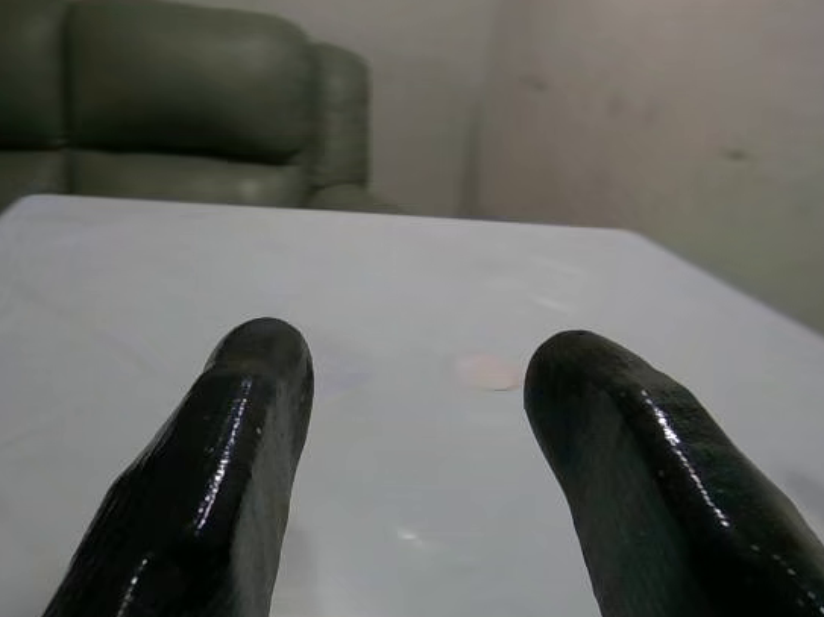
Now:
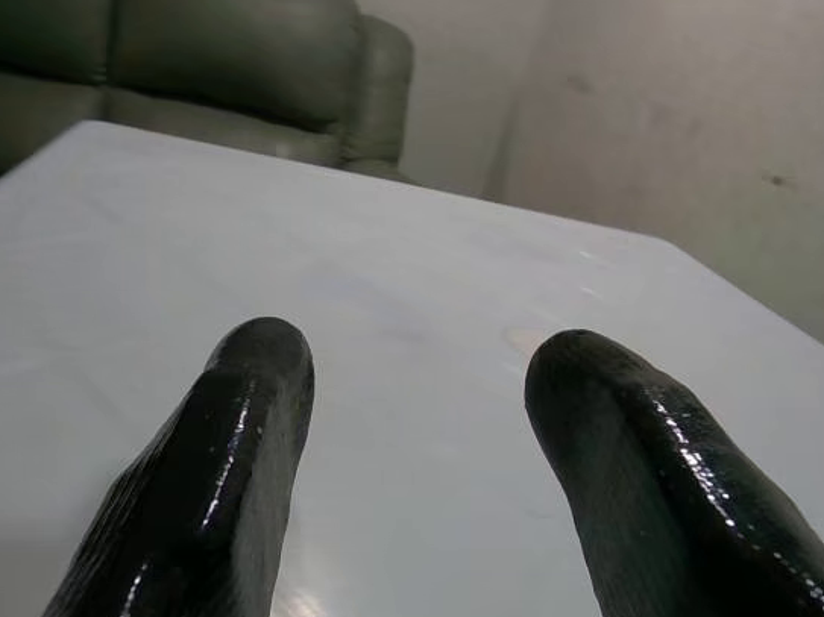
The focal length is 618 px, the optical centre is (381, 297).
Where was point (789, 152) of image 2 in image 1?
[743, 127]
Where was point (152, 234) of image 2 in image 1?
[88, 306]
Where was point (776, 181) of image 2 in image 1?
[735, 156]
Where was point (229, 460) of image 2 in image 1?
on the gripper
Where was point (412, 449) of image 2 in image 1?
[339, 503]
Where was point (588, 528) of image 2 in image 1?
on the gripper
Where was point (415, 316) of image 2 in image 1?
[356, 355]
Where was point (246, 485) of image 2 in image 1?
on the gripper
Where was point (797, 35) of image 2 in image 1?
[734, 11]
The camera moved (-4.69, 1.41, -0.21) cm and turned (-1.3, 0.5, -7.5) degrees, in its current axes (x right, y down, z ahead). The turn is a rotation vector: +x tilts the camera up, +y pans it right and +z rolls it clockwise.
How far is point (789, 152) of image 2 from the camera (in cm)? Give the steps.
Match in image 1: (743, 127)
Lens distortion: small
Without the rotation = (743, 127) rotated by (1.3, -0.5, 7.5) degrees = (758, 161)
Parallax in x = 758 − 789 = -31 px
Pixels from centre = 758 − 381 = 377 px
Depth = (focal length × move right − pixels from centre × move ahead) / parallax = (618 × (-4.69) − 377 × (-0.21)) / (-31) = (-2898.42 − (-79.17)) / (-31) = -2819.25 / (-31) = 90.9 cm
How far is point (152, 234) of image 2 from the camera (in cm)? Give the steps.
Match in image 1: (88, 306)
Lens distortion: small
Without the rotation = (88, 306) rotated by (1.3, -0.5, 7.5) degrees = (83, 253)
Parallax in x = 83 − 152 = -69 px
Pixels from centre = 83 − 381 = -298 px
Depth = (focal length × move right − pixels from centre × move ahead) / parallax = (618 × (-4.69) − (-298) × (-0.21)) / (-69) = (-2898.42 − 62.58) / (-69) = -2961 / (-69) = 42.9 cm
